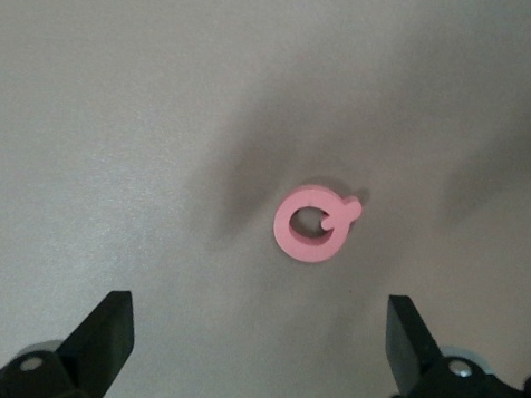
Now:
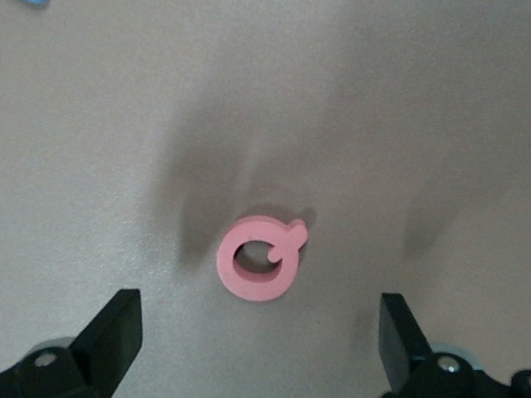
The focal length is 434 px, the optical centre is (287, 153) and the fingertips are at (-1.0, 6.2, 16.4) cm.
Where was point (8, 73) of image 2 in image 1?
[121, 10]
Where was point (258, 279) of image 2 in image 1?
[309, 242]
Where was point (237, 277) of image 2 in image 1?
[289, 236]
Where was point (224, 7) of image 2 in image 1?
out of view
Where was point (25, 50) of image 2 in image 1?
out of view
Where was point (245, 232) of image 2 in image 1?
[306, 198]
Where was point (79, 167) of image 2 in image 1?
[165, 108]
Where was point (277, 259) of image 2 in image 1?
[329, 227]
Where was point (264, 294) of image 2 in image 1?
[312, 256]
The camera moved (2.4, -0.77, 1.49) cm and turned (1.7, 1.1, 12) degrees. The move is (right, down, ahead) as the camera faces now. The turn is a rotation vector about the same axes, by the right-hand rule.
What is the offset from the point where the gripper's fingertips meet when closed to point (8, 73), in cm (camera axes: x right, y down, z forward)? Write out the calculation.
In image 1: (121, 10)
Lens distortion: small
With the camera's turn undone = (121, 10) rotated by (-1.7, -1.1, -12) degrees = (88, 61)
Shift in x = 88 - 8 = 80 px
Pixels from centre = 88 - 287 = -199 px
Depth = (focal length × move right - pixels from centre × move ahead) / shift = (434 × 2.4 - (-199) × 1.49) / 80 = (1041.6 - (-296.51)) / 80 = 1338.11 / 80 = 16.7 cm
Right of the camera ≈ -10.9 cm
Down from the camera ≈ -3.1 cm
Offset = (right, down, depth) - fingertips = (-10.9, -3.1, 16.7) - (-1.0, 6.2, 16.4) = (-9.9, -9.3, 0.3) cm
If I closed now, would that point be between the fingertips? no
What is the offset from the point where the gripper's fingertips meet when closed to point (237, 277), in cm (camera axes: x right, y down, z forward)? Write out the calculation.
In image 1: (289, 236)
Lens distortion: small
With the camera's turn undone = (289, 236) rotated by (-1.7, -1.1, -12) degrees = (299, 248)
Shift in x = 299 - 237 = 62 px
Pixels from centre = 299 - 287 = 12 px
Depth = (focal length × move right - pixels from centre × move ahead) / shift = (434 × 2.4 - 12 × 1.49) / 62 = (1041.6 - 17.88) / 62 = 1023.72 / 62 = 16.5 cm
Right of the camera = (x - centre x) × depth / focal length = (237 - 287) × 16.5 / 434 = -1.9 cm
Down from the camera = (y - centre y) × depth / focal length = (277 - 153) × 16.5 / 434 = 4.7 cm
Offset = (right, down, depth) - fingertips = (-1.9, 4.7, 16.5) - (-1.0, 6.2, 16.4) = (-0.9, -1.5, 0.1) cm
If I closed now, would that point be between the fingertips? maybe
